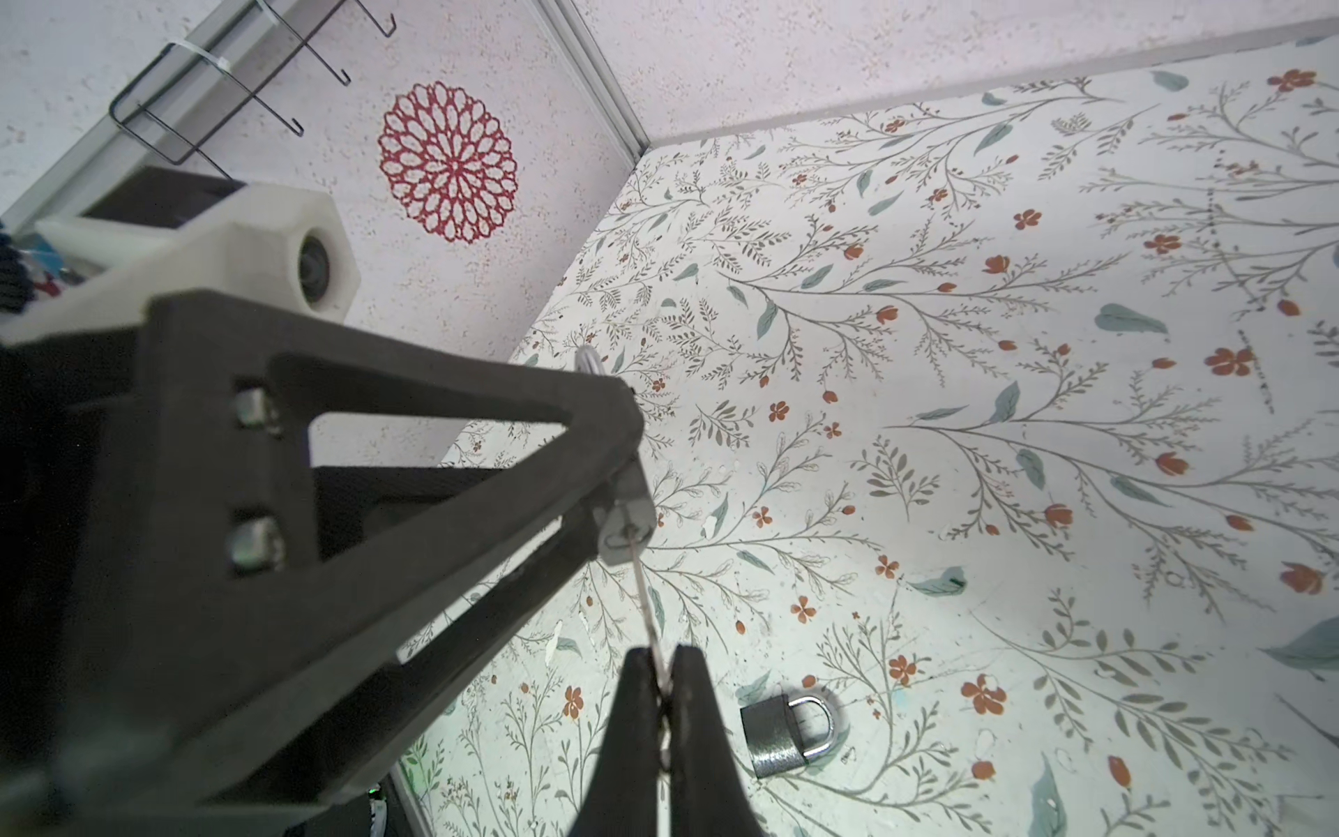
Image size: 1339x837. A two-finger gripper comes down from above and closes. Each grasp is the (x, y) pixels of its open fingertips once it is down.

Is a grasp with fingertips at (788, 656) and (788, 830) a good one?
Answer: Yes

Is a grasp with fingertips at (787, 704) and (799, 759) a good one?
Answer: No

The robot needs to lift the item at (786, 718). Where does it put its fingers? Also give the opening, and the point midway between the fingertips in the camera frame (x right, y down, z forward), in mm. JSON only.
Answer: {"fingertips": [[776, 674], [812, 794]], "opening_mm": 53, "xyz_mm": [70, 166, 256]}

